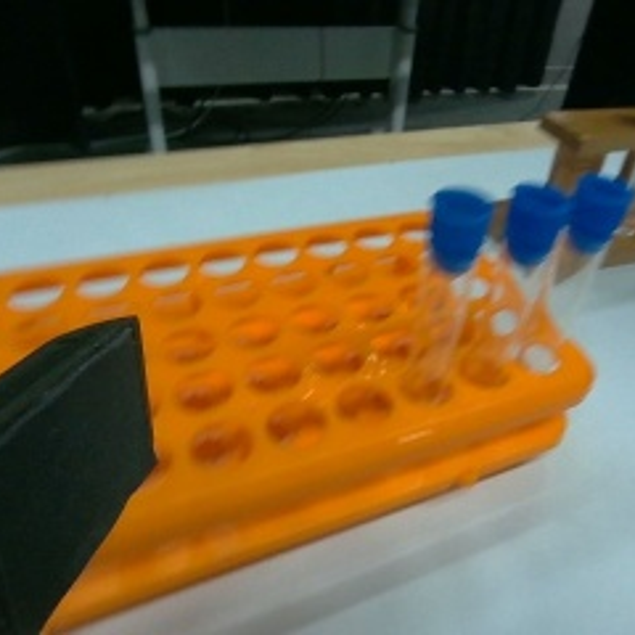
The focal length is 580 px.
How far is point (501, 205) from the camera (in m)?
0.369
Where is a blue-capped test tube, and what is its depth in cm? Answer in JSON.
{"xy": [459, 207], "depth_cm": 14.6}
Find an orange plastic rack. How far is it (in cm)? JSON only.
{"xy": [300, 448], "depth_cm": 16.6}
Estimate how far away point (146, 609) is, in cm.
17.3
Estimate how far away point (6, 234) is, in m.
0.317
